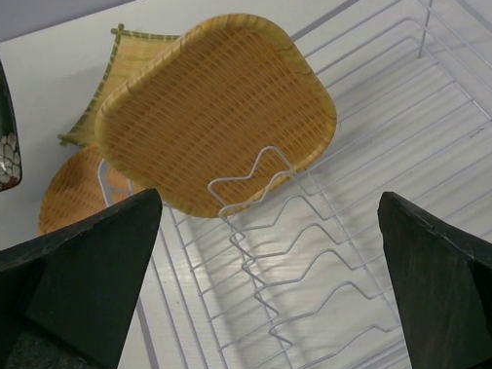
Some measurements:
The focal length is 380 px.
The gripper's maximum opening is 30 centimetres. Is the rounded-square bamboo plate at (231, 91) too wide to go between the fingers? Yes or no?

no

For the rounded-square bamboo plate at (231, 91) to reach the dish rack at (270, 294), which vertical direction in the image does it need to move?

down

